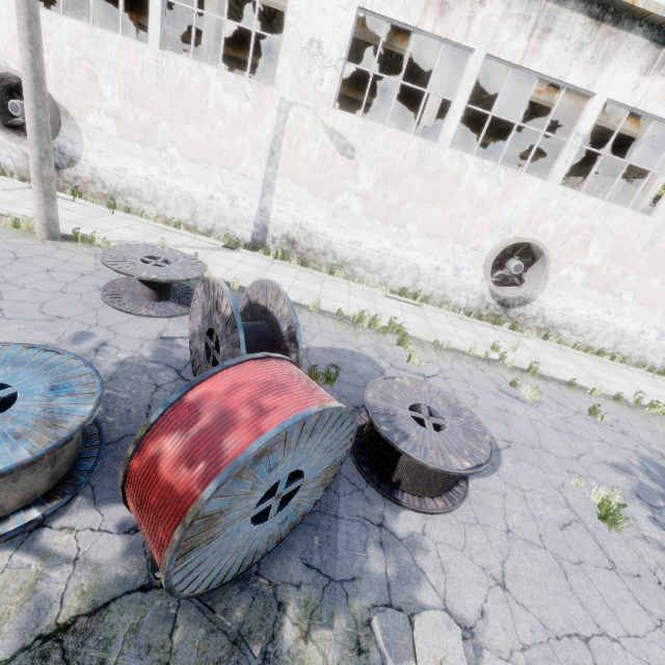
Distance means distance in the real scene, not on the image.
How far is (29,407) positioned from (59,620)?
1916 millimetres

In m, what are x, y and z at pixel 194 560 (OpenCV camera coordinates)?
(-1.05, 1.74, 2.54)

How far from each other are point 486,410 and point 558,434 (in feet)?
5.65

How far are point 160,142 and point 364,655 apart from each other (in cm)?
1441

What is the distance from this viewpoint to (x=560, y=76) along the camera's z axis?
1023 centimetres

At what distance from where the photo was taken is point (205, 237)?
488 inches

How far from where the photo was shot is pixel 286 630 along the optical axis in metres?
3.12

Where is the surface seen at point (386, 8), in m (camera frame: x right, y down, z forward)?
(1.57, -9.52, 9.78)

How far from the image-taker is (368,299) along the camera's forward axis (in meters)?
12.0

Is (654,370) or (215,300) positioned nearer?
(215,300)

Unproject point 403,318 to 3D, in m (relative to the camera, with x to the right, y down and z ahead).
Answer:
(2.43, -0.48, 11.36)

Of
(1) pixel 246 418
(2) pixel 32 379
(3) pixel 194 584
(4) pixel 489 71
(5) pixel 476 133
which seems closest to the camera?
(1) pixel 246 418

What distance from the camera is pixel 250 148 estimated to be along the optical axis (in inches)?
456

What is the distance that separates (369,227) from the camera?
12508 millimetres

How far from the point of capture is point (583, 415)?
879 centimetres

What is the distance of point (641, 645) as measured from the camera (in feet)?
12.9

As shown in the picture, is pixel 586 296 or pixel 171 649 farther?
pixel 586 296

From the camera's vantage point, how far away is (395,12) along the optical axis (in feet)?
32.2

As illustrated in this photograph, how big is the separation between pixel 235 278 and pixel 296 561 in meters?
7.33

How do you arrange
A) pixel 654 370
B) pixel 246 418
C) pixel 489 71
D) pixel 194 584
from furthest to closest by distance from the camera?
pixel 654 370, pixel 489 71, pixel 194 584, pixel 246 418

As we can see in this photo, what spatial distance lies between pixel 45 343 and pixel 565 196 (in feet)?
49.7

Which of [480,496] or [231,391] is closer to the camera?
[231,391]

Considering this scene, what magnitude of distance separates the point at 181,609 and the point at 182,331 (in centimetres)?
486
